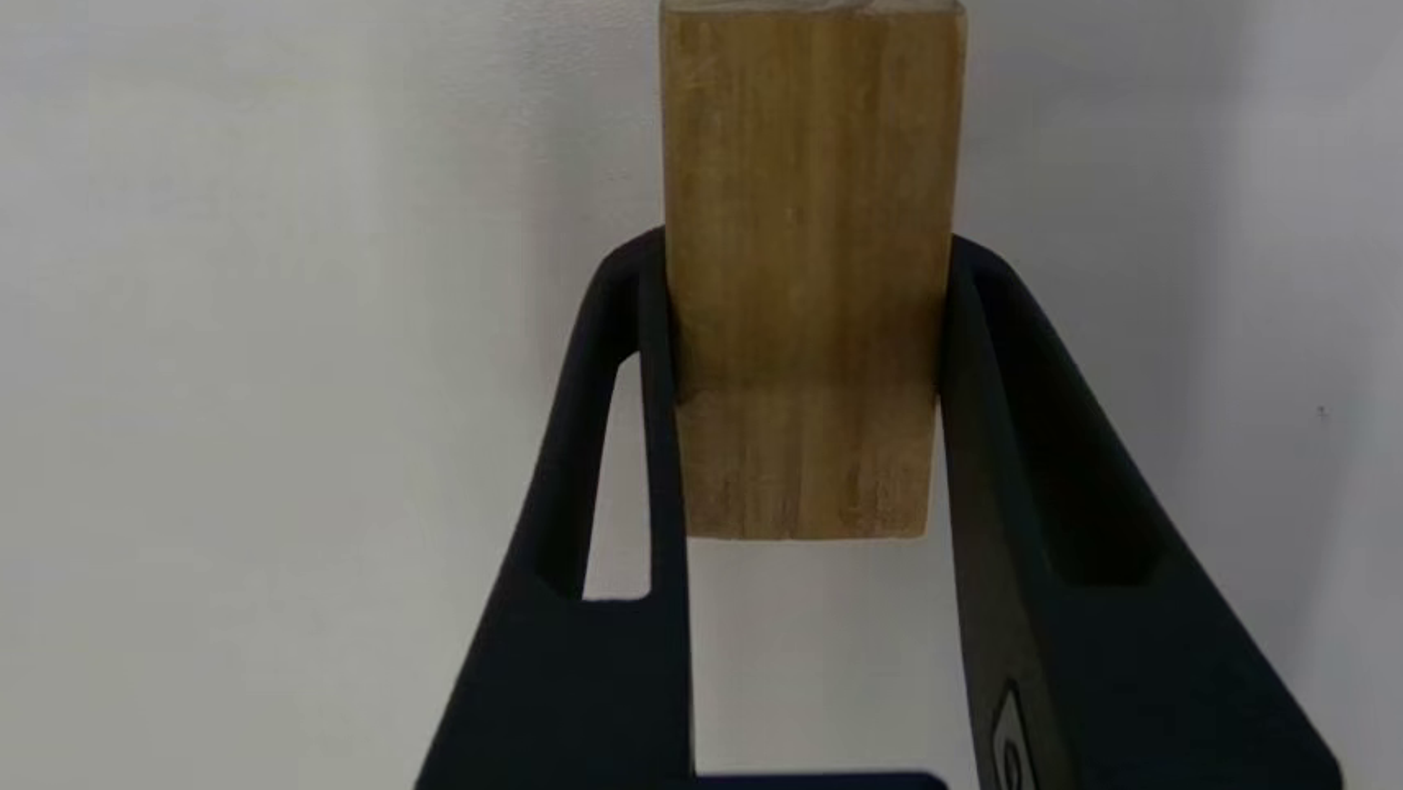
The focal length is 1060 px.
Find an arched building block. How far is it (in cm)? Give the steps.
Pixel: (807, 202)
Edge pixels: (666, 254), (949, 254)
Size in the image = 949 − 666 = 283 px
Physical size ≈ 2.9 cm
Distance = focal length × physical size / size in the image = 1060 × 2.9 / 283 = 10.9 cm
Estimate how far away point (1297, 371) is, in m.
0.140
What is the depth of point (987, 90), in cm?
12.7
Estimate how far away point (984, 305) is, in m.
0.109
